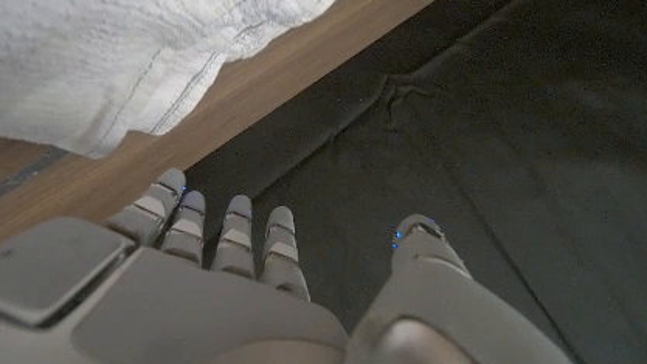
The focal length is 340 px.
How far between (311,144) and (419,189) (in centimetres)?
17.3

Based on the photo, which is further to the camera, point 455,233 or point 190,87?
point 455,233

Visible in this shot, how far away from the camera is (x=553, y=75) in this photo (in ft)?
2.003

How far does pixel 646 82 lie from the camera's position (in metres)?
0.644

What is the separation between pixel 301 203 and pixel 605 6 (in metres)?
0.577

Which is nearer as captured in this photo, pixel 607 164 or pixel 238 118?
pixel 238 118

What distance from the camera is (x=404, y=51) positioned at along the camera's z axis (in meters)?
0.560

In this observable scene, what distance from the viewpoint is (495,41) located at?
1.955ft

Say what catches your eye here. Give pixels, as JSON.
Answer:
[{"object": "rag", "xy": [28, 10]}]

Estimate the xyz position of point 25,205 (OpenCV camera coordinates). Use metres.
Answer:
(-0.229, 0.016, 0.230)

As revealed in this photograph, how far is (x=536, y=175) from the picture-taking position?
58.6cm

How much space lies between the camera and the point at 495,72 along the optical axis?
590mm

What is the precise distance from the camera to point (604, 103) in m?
0.624

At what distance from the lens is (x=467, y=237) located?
55.3 centimetres

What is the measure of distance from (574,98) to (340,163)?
0.384m

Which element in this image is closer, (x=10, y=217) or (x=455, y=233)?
(x=10, y=217)

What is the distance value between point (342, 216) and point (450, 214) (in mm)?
164

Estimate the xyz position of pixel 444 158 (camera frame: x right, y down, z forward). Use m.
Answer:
(0.175, -0.031, 0.556)
